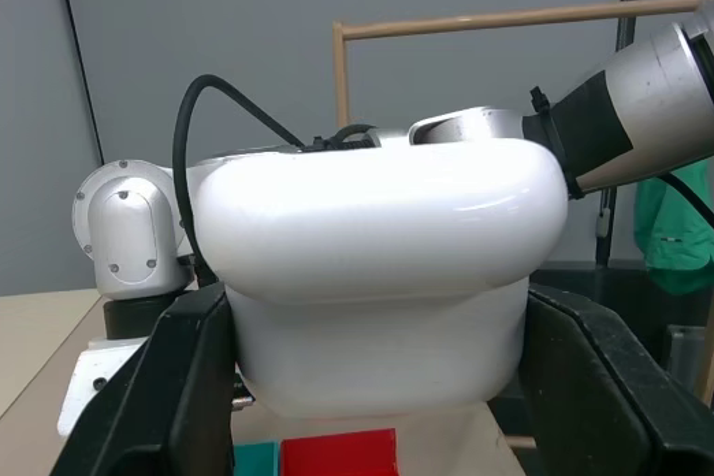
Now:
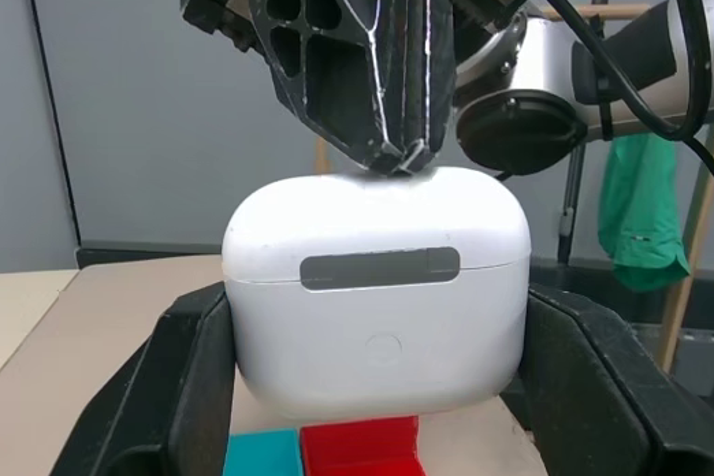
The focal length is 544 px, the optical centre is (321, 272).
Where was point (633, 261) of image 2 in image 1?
[665, 263]
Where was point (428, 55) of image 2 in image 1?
moved
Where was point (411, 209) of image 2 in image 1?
moved
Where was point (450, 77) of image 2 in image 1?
moved
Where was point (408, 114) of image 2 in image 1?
moved
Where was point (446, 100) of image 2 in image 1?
moved
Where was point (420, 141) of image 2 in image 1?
moved
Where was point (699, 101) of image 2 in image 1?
moved
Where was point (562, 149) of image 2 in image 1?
moved
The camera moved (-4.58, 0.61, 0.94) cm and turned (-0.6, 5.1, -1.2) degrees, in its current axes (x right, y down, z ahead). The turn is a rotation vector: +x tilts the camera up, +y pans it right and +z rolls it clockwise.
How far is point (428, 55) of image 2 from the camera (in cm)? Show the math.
Same point in image 1: it moved, so can't triangulate
Estimated depth ≈ 8.2 cm
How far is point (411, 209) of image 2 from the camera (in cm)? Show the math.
Same point in image 1: it moved, so can't triangulate
Estimated depth ≈ 8.3 cm
